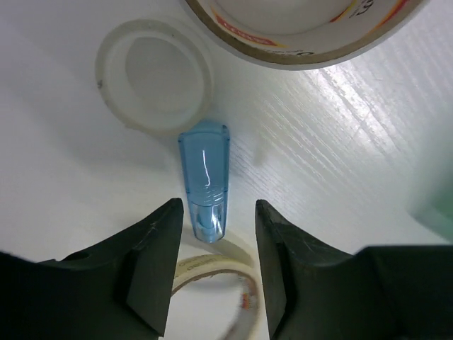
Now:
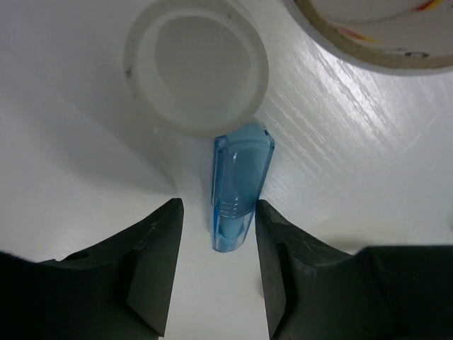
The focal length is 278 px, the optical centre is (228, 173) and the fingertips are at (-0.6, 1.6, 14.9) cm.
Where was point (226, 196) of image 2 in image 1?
[196, 185]
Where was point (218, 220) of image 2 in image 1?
[194, 208]
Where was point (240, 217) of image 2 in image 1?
[213, 205]
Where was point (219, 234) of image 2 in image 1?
[198, 222]
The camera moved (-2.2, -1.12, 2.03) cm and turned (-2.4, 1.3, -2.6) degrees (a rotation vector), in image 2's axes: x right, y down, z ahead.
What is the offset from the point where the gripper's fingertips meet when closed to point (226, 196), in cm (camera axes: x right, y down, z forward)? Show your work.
Same point in image 1: (196, 185)
Lens distortion: small
Corrected for the turn = (196, 185) rotated by (2.4, -1.3, 2.6) degrees = (189, 172)
Shift in x = 189 - 226 = -37 px
Pixels from centre = 189 - 228 = -39 px
Depth = (focal length × move right - pixels from centre × move ahead) / shift = (278 × (-2.2) - (-39) × 2.03) / (-37) = (-611.6 - (-79.17)) / (-37) = -532.43 / (-37) = 14.4 cm
Right of the camera = (x - centre x) × depth / focal length = (226 - 228) × 14.4 / 278 = -0.1 cm
Down from the camera = (y - centre y) × depth / focal length = (196 - 173) × 14.4 / 278 = 1.2 cm
Offset = (right, down, depth) - fingertips = (-0.1, 1.2, 14.4) - (-0.6, 1.6, 14.9) = (0.5, -0.4, -0.5) cm
If I closed now, would that point be between the fingertips? yes
